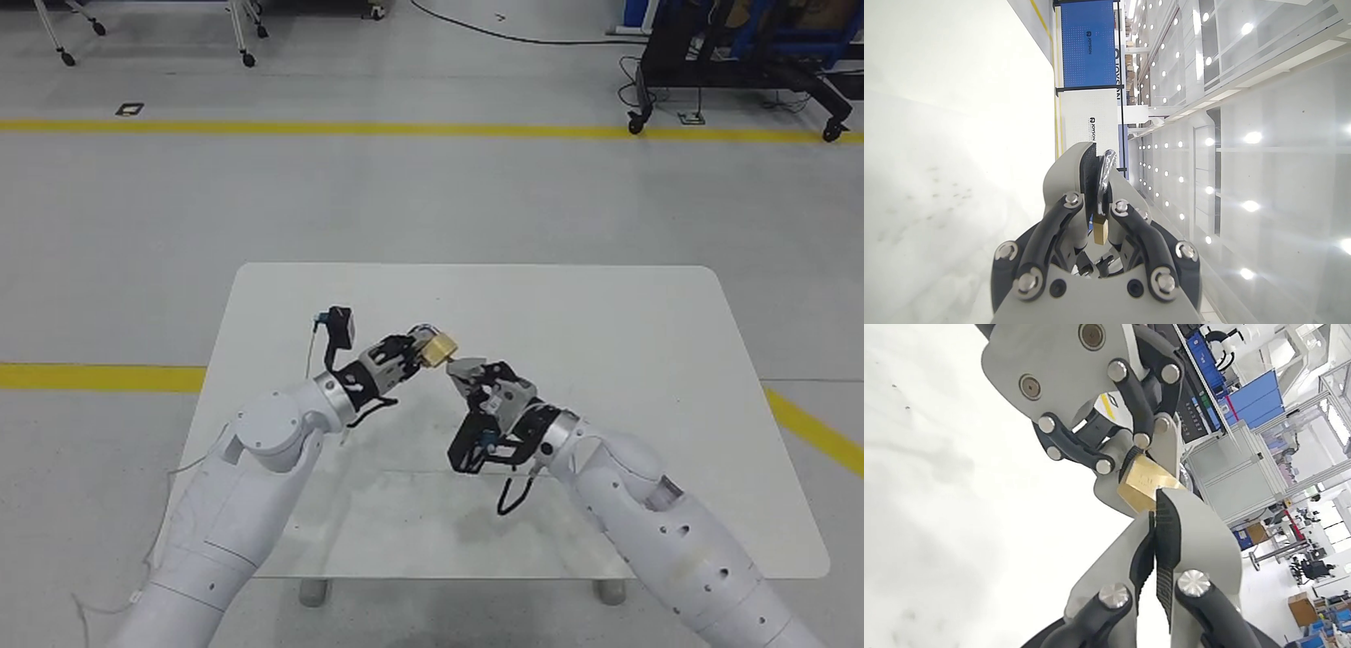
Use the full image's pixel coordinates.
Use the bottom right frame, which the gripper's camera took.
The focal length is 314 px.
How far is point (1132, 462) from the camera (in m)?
0.15
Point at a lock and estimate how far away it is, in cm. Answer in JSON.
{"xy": [1143, 486], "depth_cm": 14.8}
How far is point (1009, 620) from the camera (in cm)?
27.1
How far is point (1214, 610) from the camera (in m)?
0.08
